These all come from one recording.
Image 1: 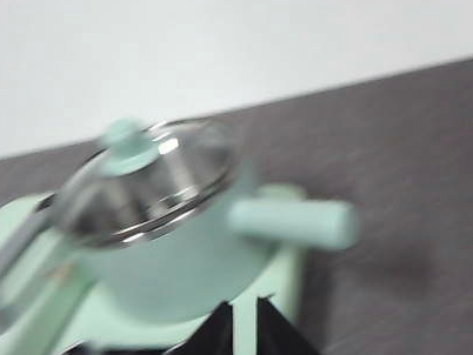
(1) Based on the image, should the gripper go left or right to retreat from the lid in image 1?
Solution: right
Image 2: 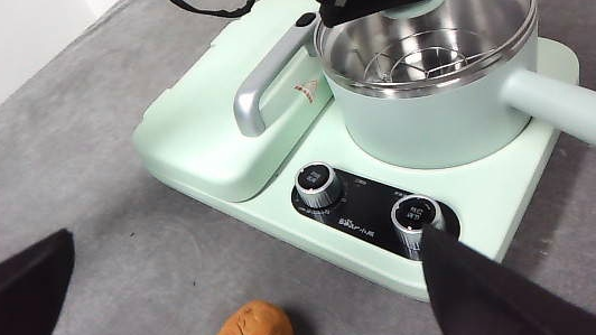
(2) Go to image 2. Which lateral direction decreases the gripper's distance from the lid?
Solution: right
